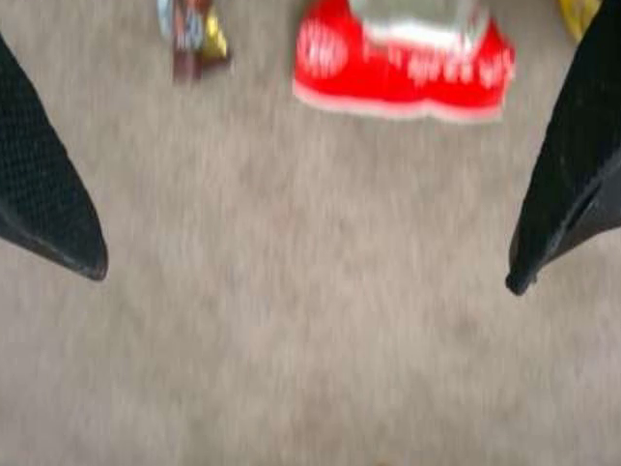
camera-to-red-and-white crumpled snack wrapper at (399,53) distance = 30.6 cm
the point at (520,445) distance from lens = 65.4 cm
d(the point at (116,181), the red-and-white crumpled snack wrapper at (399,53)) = 26.9 cm
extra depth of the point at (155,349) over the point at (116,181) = 14.1 cm
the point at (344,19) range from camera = 30.2 cm
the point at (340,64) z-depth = 31.9 cm
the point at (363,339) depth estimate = 54.1 cm
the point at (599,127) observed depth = 7.9 cm
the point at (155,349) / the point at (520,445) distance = 51.2 cm
